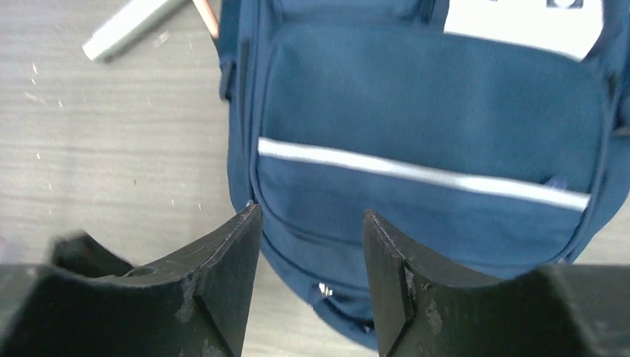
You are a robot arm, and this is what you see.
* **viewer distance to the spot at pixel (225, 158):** 36.8 centimetres
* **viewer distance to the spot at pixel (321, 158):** 22.7 centimetres
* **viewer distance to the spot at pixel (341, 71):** 22.5 centimetres
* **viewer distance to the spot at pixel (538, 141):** 22.9 centimetres
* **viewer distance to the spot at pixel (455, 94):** 22.6 centimetres
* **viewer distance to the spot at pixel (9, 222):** 41.0 centimetres
